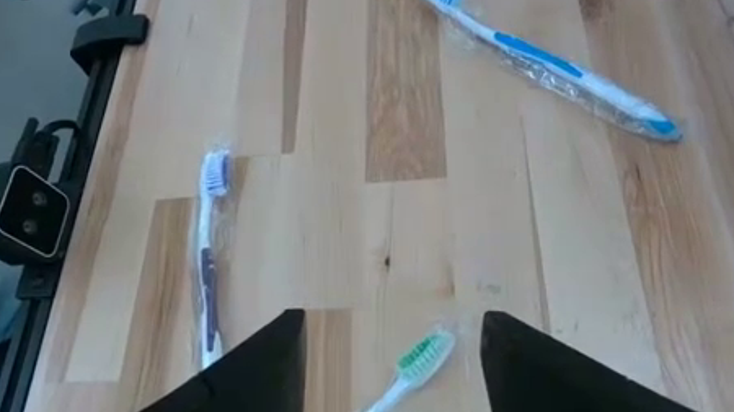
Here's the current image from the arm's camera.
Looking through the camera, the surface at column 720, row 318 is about 23.8 centimetres away.
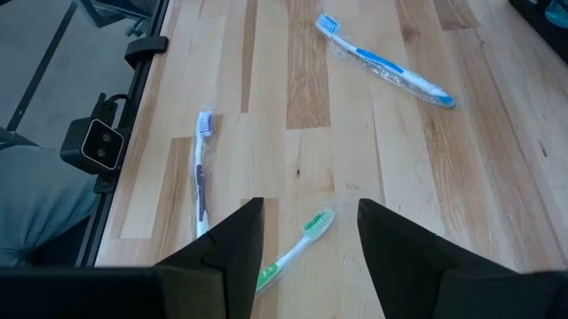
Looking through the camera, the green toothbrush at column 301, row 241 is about 24.7 centimetres away.
